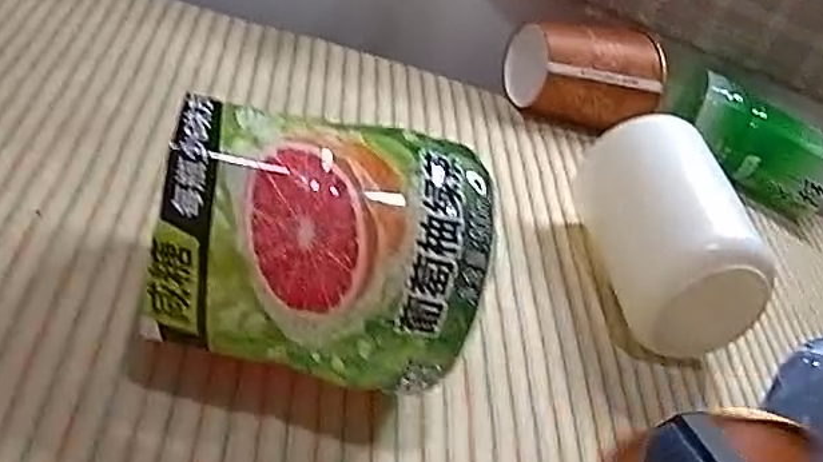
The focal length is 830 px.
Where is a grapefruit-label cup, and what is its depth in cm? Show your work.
Position in the image: (330, 250)
Opposite edges: (158, 216), (485, 278)
Size in pixels = √((485 - 158)² + (278 - 216)²) = 333 px
Physical size ≈ 9.2 cm
Depth = focal length × physical size / size in pixels = 830 × 9.2 / 333 = 22.9 cm
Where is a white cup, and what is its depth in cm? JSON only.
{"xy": [686, 262], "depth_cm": 30.2}
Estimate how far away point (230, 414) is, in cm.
24.8
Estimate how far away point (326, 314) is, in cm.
22.5
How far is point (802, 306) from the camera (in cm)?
41.3
